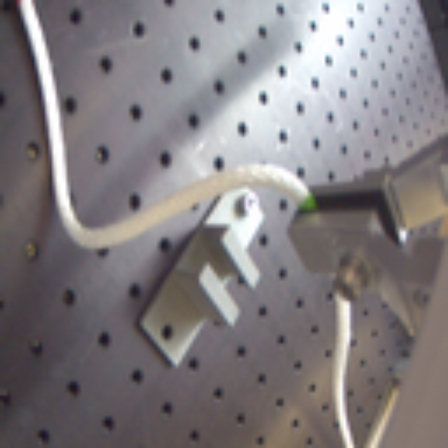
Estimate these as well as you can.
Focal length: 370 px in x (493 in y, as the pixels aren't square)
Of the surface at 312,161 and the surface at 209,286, the surface at 209,286 is higher.
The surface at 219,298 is 29 millimetres above the table.
